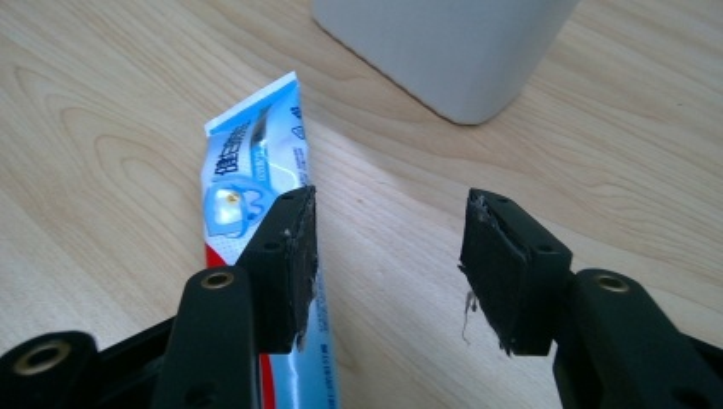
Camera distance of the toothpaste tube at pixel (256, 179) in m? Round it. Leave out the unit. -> 0.16
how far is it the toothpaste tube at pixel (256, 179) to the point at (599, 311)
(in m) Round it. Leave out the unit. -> 0.13
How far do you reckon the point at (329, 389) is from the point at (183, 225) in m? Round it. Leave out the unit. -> 0.10
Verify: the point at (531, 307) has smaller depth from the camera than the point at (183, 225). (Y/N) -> Y
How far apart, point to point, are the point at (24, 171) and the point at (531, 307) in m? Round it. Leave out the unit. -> 0.23
